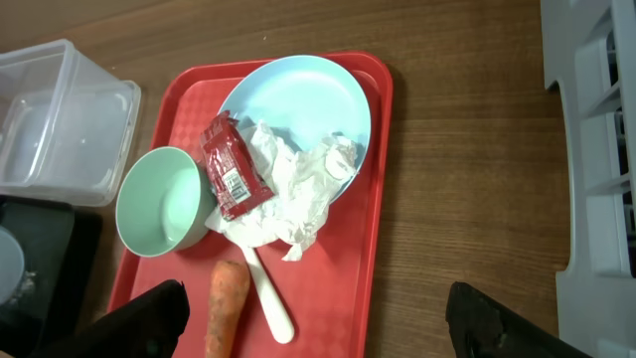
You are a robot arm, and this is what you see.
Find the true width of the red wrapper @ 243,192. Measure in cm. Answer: A grasp on the red wrapper @ 243,192 requires a jaw opening of about 4.8 cm.
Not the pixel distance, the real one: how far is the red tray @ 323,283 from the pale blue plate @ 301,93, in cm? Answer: As the crow flies, the red tray @ 323,283 to the pale blue plate @ 301,93 is 20.3 cm.
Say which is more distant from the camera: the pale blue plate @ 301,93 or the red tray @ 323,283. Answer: Of the pale blue plate @ 301,93 and the red tray @ 323,283, the one with the larger depth is the pale blue plate.
